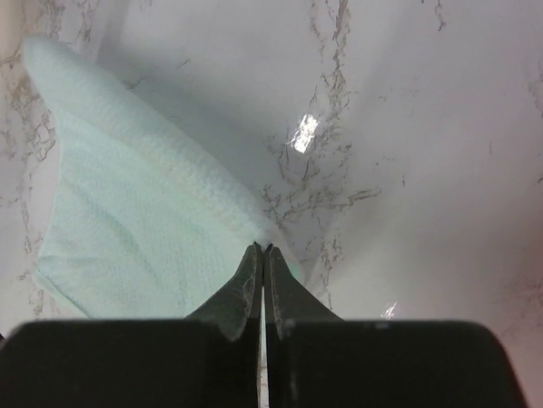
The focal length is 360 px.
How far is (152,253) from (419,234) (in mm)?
191

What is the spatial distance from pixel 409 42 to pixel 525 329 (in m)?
0.154

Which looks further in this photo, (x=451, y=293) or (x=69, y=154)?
(x=69, y=154)

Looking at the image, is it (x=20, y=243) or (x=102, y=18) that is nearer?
(x=102, y=18)

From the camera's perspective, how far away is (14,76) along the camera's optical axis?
1.065 ft

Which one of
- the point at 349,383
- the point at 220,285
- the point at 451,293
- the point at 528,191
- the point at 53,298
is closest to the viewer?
the point at 349,383

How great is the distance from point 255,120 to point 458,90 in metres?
0.113

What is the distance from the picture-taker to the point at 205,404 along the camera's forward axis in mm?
37

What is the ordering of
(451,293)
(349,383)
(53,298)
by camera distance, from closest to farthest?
(349,383), (451,293), (53,298)

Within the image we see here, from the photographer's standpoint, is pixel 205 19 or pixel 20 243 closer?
pixel 205 19

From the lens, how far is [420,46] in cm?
17.7

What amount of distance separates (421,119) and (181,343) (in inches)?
7.11

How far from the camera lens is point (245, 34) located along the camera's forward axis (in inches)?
8.56

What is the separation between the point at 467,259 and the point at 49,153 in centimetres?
34.0

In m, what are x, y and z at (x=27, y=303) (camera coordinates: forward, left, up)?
(0.372, 0.260, -0.106)

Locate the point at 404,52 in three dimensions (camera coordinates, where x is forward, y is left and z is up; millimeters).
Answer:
(180, -68, 77)

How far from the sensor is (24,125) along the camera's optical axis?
0.328 metres

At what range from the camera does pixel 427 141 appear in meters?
0.182

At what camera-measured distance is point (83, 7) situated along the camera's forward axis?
10.78 inches

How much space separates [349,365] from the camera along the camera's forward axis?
3.1 cm

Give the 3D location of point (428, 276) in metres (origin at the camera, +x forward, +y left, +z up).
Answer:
(0.191, -0.084, -0.039)

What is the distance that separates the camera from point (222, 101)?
0.759 ft

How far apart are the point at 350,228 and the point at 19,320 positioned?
0.387 metres
